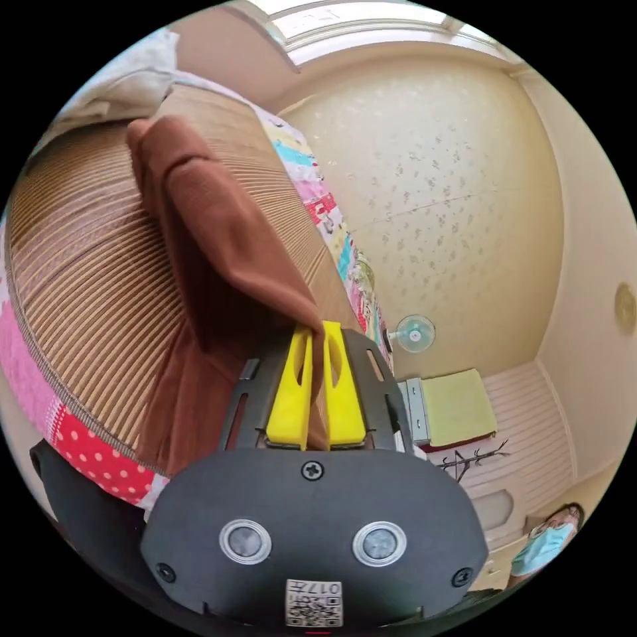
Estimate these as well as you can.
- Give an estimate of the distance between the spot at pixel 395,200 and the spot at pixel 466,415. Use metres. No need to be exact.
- Measured in 3D, the distance from the spot at pixel 395,200 to the spot at pixel 466,415 is 3.0 m.
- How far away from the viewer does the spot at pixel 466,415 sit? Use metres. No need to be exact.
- The distance between the lens and the spot at pixel 466,415 is 2.1 m.
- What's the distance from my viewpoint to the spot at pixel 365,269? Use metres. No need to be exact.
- The spot at pixel 365,269 sits 1.7 m from the camera.
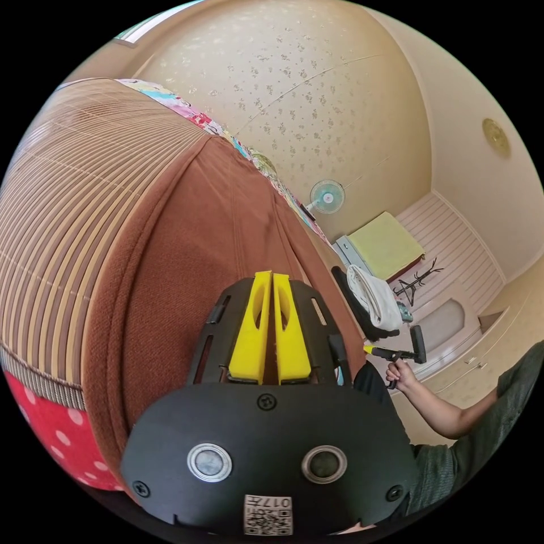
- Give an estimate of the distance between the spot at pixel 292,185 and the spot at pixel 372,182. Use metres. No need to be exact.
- Measured in 3D, the distance from the spot at pixel 292,185 to the spot at pixel 372,182 is 1.4 m.
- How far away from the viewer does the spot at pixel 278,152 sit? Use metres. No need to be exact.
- The distance between the lens and the spot at pixel 278,152 is 1.6 m.
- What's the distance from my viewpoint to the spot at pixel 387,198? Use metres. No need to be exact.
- The spot at pixel 387,198 sits 2.4 m from the camera.
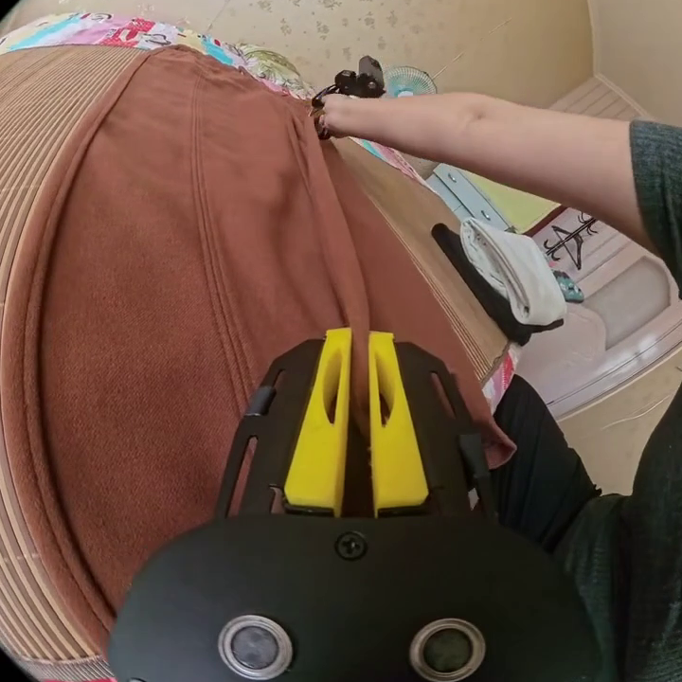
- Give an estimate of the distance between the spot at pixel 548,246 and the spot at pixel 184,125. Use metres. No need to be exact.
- Measured in 3D, the distance from the spot at pixel 548,246 to the spot at pixel 184,125 is 3.2 m.
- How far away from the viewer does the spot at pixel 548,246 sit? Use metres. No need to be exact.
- The distance between the lens and the spot at pixel 548,246 is 2.2 m.
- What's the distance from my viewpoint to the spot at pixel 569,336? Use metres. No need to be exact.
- The spot at pixel 569,336 sits 2.3 m from the camera.
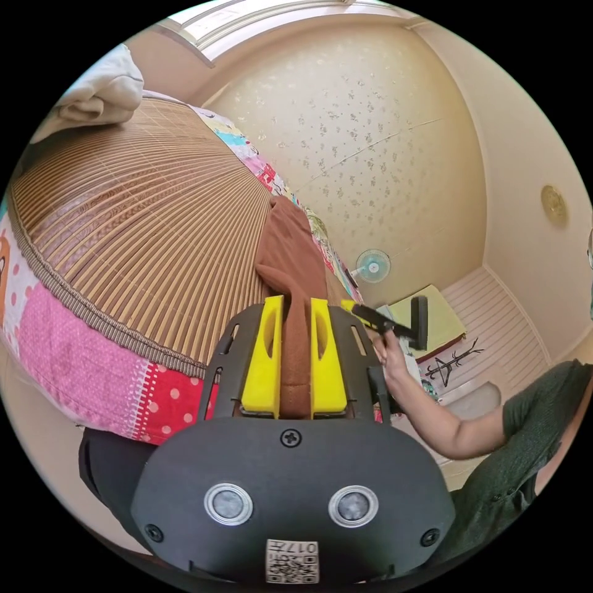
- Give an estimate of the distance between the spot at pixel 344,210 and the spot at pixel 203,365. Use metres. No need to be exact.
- Measured in 3D, the distance from the spot at pixel 344,210 to the spot at pixel 203,365 is 2.2 m.
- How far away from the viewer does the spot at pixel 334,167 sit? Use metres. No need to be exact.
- The distance between the lens and the spot at pixel 334,167 is 1.5 m.
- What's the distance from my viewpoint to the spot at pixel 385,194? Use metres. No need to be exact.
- The spot at pixel 385,194 sits 1.7 m from the camera.
